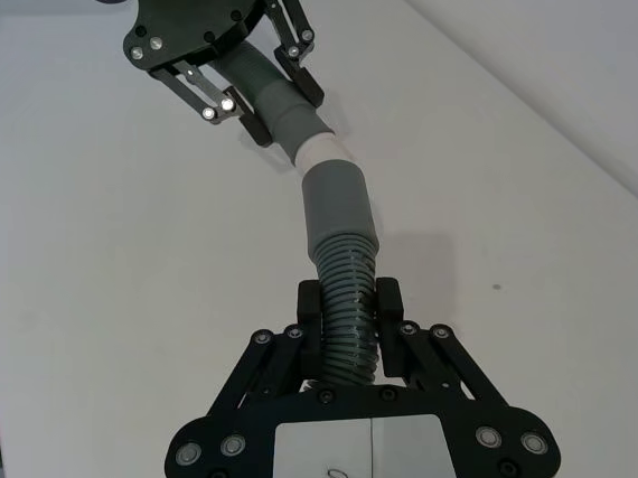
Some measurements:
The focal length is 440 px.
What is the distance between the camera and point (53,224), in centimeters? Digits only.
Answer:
35
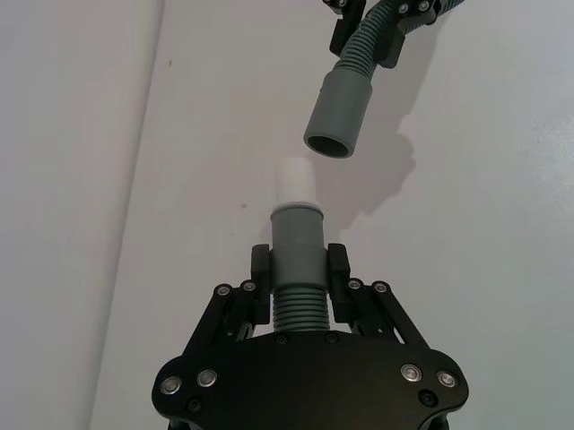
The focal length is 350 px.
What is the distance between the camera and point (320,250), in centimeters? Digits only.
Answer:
15
